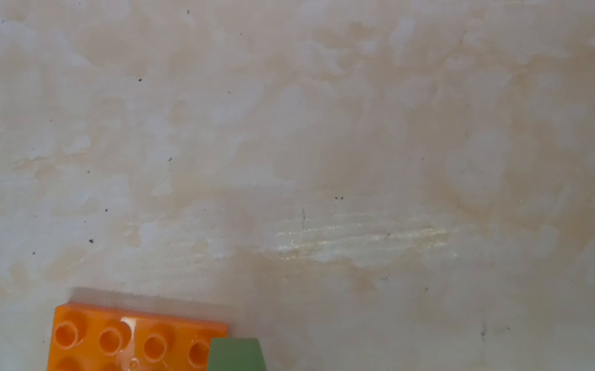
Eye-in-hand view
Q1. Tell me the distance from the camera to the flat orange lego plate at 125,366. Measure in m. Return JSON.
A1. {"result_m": 0.127}

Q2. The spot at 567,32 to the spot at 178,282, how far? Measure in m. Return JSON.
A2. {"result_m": 0.181}

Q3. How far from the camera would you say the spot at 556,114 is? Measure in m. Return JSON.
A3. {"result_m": 0.171}

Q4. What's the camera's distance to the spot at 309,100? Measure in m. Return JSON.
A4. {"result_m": 0.160}

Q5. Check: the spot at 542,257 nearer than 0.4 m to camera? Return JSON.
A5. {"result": true}

